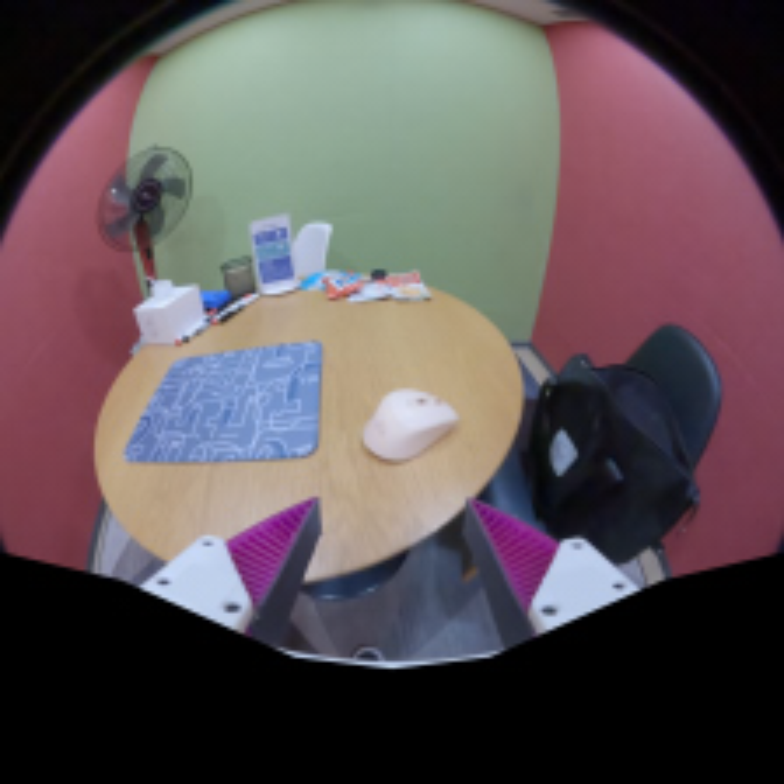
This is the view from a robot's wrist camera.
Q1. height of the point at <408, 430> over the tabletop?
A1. 3.7 cm

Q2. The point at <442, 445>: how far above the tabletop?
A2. 0.0 cm

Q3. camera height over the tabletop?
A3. 27.1 cm

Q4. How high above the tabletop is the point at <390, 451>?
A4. 1.7 cm

